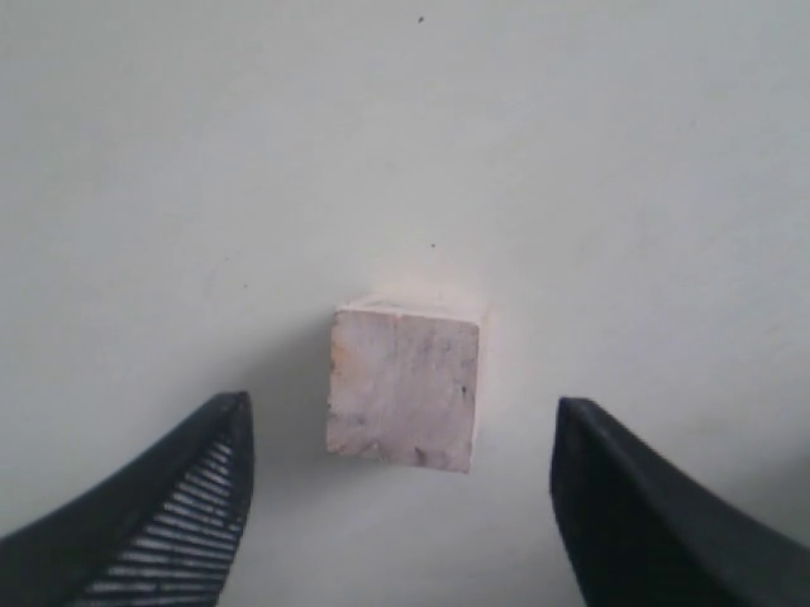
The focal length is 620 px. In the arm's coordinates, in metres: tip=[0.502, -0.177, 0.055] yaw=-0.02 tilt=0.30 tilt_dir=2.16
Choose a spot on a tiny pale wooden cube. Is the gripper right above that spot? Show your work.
Tiny pale wooden cube: at (405, 386)
Going straight down, the gripper lands at: (433, 388)
Error right in the picture ≈ -0.007 m
Error up in the picture ≈ 0.000 m
Picture right, in the arm's axes = (cos(yaw), sin(yaw)) = (cos(-0.02), sin(-0.02)) = (1.000, -0.020)
Picture up, in the arm's axes = (-sin(yaw), cos(yaw)) = (0.020, 1.000)
Move = error right · picture right + error up · picture up = -0.007 · (1.000, -0.020) + 0.000 · (0.020, 1.000) = (-0.007, 0.000) m
Goal = tip + move = (0.502, -0.177) + (-0.007, 0.000) = (0.495, -0.177) m
Length of the move = √((-0.007)² + 0.000²) = 0.007 m
Lined up (within 0.02 m)? 0.007 < 0.02, so yes
